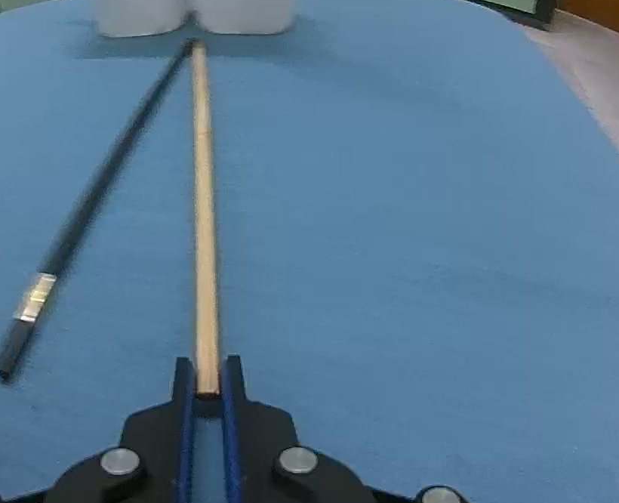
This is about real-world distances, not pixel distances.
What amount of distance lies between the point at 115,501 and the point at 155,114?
0.19 m

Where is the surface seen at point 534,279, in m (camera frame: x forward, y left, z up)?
(0.162, -0.087, -0.010)

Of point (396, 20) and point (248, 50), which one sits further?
point (396, 20)

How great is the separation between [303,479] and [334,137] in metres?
0.17

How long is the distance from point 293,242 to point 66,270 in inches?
3.25

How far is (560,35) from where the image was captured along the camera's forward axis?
5.693 ft

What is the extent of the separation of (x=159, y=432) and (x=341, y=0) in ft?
1.16

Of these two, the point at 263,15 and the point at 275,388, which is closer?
the point at 275,388

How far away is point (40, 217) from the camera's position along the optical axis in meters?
0.17

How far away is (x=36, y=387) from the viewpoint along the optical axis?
0.12 meters

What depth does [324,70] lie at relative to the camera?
0.823 feet

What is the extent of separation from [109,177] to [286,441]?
144 millimetres

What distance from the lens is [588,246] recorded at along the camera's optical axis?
0.577ft

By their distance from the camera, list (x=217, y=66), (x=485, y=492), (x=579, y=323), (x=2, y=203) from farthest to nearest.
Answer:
(x=217, y=66) → (x=2, y=203) → (x=579, y=323) → (x=485, y=492)

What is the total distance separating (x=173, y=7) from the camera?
10.89 inches

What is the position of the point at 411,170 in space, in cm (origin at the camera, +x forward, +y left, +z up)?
(19.6, -4.5, 3.5)

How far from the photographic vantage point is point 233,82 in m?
0.24

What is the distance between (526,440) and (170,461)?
4.12 inches

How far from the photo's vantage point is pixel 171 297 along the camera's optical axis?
0.15 metres

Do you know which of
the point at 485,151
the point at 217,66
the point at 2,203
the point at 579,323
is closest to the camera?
the point at 579,323

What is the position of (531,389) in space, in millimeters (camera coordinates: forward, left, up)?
(132, -73, -42)

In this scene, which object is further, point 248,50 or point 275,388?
point 248,50

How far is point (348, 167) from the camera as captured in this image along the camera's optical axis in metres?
0.19
